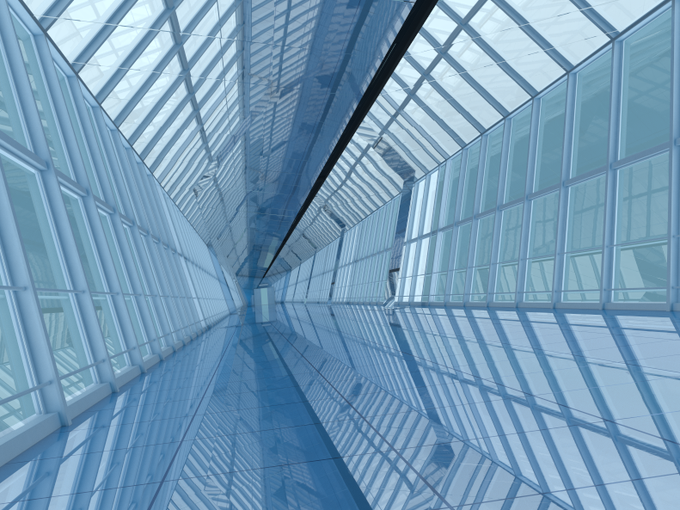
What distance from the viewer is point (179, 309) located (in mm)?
17496

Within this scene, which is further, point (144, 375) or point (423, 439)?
point (144, 375)

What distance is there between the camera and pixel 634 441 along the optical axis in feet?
10.8

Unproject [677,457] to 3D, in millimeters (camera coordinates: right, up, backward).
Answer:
(1213, -689, -2967)

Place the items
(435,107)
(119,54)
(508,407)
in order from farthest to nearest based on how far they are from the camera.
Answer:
1. (435,107)
2. (119,54)
3. (508,407)

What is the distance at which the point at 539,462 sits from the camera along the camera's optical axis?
3.13m

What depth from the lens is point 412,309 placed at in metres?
22.4

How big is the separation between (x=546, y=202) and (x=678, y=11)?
78.7 feet

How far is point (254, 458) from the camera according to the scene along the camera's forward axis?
3.77 m

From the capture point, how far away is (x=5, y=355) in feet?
70.6

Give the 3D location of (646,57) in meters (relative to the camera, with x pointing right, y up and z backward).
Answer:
(17.08, 10.67, -39.43)

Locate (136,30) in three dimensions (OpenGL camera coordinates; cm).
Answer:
(-270, 287, -921)

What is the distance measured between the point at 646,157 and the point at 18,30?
2565 cm

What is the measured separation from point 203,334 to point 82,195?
11.2m

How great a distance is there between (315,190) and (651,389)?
1886 cm

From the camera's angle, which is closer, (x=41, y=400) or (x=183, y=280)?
(x=41, y=400)

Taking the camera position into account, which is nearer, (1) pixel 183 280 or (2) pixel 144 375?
(2) pixel 144 375

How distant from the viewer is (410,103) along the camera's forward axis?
12.9 metres

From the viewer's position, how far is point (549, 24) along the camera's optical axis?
10.1 m

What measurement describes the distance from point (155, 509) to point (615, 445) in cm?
180

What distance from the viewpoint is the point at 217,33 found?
9075 mm

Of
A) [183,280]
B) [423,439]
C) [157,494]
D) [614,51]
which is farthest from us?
[183,280]

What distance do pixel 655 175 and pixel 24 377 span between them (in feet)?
96.6
